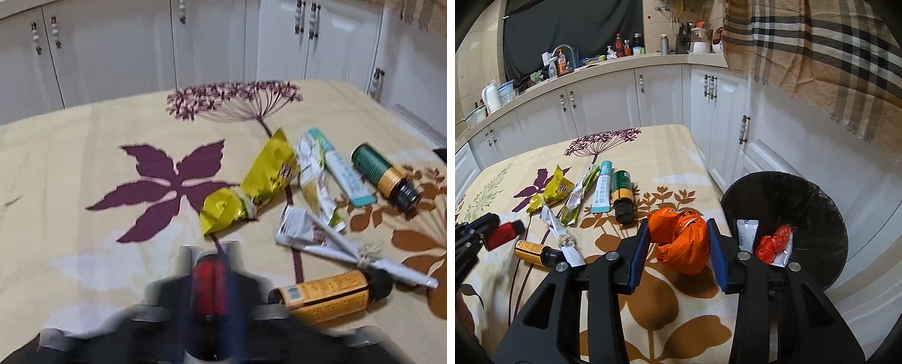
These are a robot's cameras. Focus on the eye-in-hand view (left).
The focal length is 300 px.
Tell me how far into the scene the floral tablecloth at (50,205) sits, measured from the camera. Use inches. Answer in a sentence. -> Seen from the camera, the floral tablecloth at (50,205) lies at a depth of 8.2 inches.
Estimate how far from the lens the yellow bottle at (330,292) is. Use inches. Answer in a sentence. -> The range from the camera to the yellow bottle at (330,292) is 5.4 inches.
From this vantage point, how far off is the spot at pixel (256,52)? Use inches. Answer in a sentence. -> The scene depth at the spot at pixel (256,52) is 44.7 inches.
